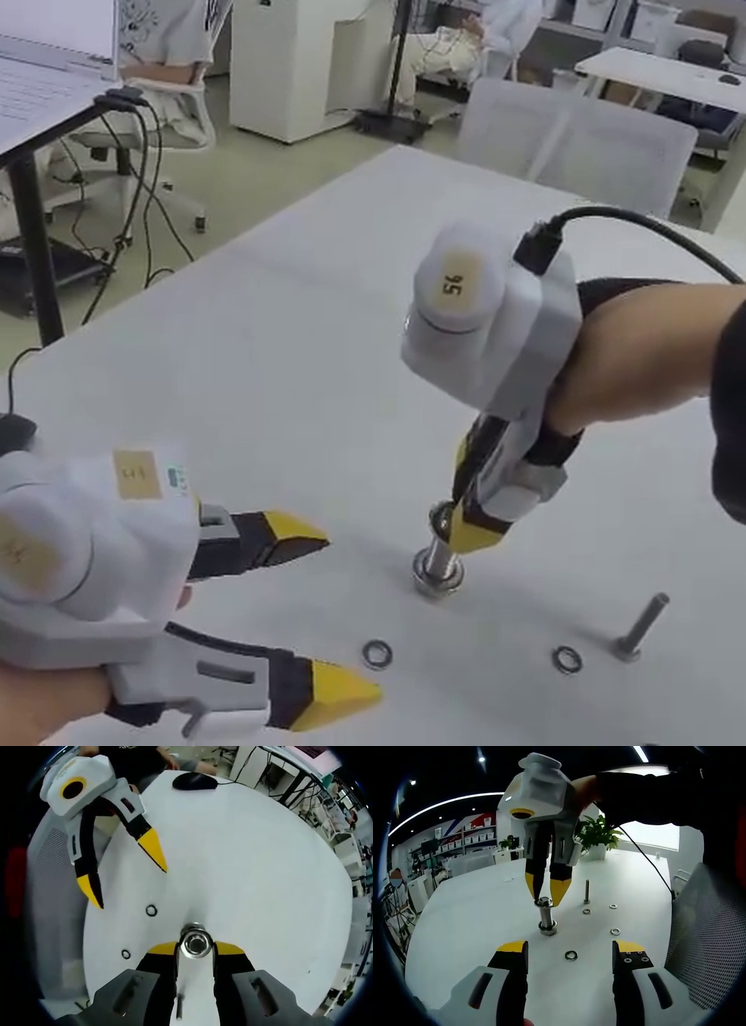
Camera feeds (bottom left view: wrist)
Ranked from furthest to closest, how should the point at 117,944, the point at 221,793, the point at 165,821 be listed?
the point at 221,793
the point at 165,821
the point at 117,944

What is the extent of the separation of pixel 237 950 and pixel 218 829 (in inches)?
8.19

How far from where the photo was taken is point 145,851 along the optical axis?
121mm

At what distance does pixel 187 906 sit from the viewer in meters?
0.19

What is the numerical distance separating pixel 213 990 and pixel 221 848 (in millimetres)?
261

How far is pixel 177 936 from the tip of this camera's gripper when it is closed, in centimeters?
6.2

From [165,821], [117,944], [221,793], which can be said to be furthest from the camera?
[221,793]

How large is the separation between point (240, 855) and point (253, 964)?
0.20 m

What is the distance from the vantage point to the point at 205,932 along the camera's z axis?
12.5 cm

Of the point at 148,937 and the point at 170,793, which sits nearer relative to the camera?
the point at 148,937

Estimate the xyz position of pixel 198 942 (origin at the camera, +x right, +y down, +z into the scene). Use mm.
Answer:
(9, 57, 122)

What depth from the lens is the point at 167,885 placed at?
193 millimetres

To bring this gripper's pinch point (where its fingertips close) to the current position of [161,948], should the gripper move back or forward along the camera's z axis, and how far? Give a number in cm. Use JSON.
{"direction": "back", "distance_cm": 3.4}

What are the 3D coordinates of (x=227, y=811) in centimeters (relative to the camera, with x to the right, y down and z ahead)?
(8.0, -16.7, 22.3)

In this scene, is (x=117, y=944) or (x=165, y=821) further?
(x=165, y=821)

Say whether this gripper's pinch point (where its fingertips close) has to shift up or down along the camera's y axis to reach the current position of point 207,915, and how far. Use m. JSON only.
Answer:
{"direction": "up", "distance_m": 0.021}

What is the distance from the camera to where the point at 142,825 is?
11.1 centimetres

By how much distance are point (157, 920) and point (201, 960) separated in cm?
9.6

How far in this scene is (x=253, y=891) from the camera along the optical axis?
0.646ft

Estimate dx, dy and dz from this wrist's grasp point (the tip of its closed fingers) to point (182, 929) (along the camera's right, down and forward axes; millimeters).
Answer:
(-17, 1, 57)

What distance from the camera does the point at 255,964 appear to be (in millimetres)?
177

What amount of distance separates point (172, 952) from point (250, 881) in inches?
6.91

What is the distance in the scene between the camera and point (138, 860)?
0.651ft

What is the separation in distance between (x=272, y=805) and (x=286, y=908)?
0.29 meters

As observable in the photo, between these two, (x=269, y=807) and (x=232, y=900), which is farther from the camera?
(x=269, y=807)

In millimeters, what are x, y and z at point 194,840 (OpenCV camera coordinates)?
(8, -86, 207)

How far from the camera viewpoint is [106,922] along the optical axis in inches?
7.06
